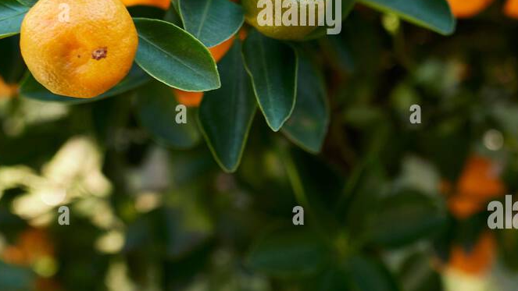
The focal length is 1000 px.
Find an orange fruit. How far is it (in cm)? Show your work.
Pixel: (78, 41)
Opposite edges: (21, 32), (136, 51)
Apparent size = sqrt((136 - 21)^2 + (51 - 32)^2) = 117 px
Real size ≈ 3.9 cm
Distance from the camera = focal length * real size / apparent size = 1000 * 3.9 / 117 = 33.3 cm
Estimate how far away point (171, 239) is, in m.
0.614
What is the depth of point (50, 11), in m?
0.334
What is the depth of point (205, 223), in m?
0.613
